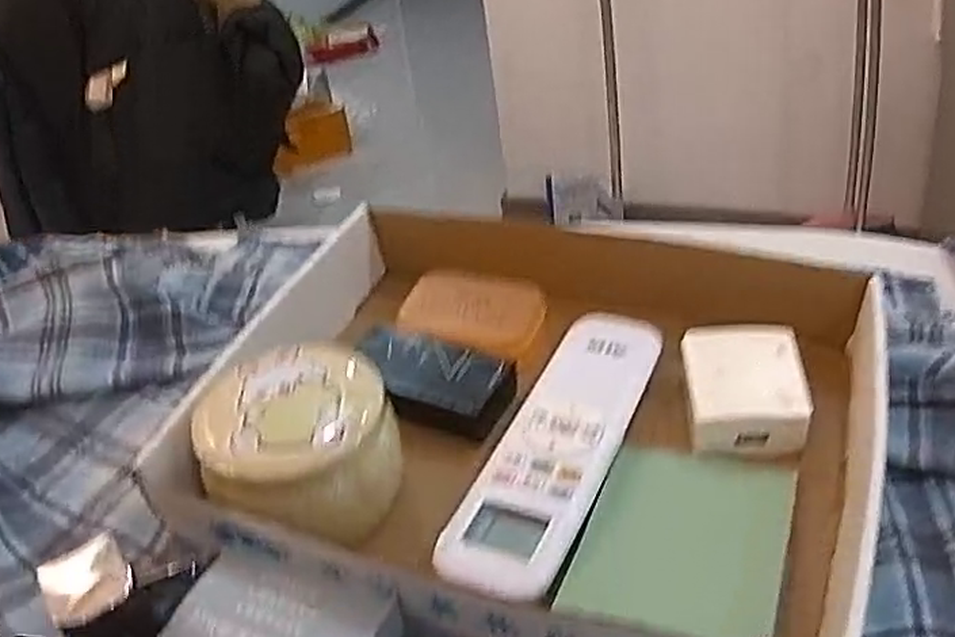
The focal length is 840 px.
[request] Answer down or up: on screen, which way is the orange bar from the silver cap near (102, 609)?
[reply] up
[request] In camera depth, does carrying the white adapter to the black coat take it farther from the lens or closer to the lens?
[reply] farther
[request] Which direction, right or left, gets the dark case near (440, 378) over to the white adapter?
[reply] right
[request] With the pale blue box near (278, 636) as the fixed target, is the dark case near (440, 378) moved down or up in the image?
[reply] down
[request] To put the white remote at the pale blue box near (278, 636), which way in the frame must it move? Answer with up or down.
[reply] down
[request] Looking at the gripper camera image, is the round cream tin near (294, 415) wider than 3 centimetres? Return a boolean.
[reply] true
[request] Which way, left or right, should the round cream tin near (294, 415) be dragged across the image to reach the white adapter?
[reply] right
